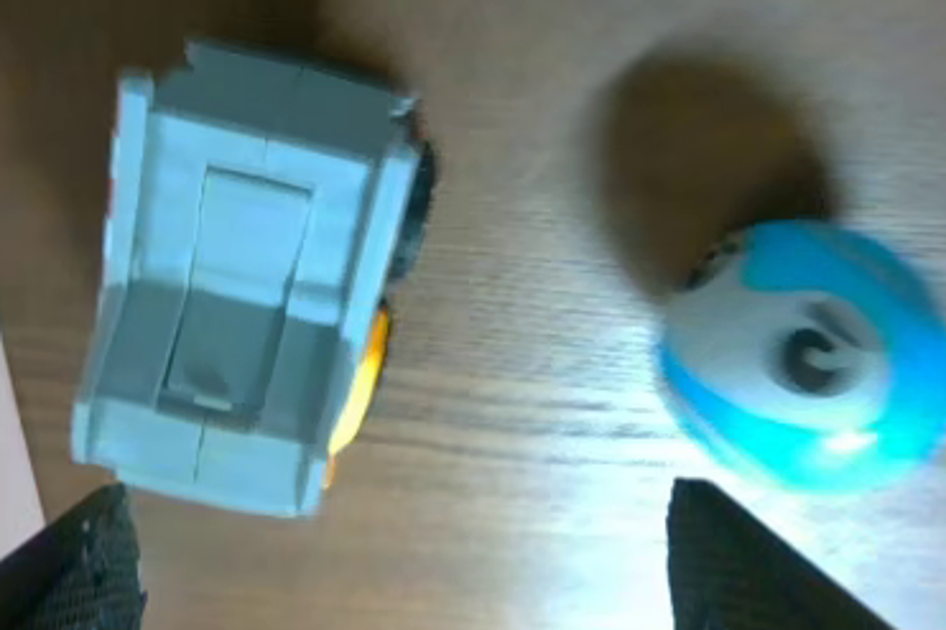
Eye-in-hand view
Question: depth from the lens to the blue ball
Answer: 15.6 cm

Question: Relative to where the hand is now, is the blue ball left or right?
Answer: Right

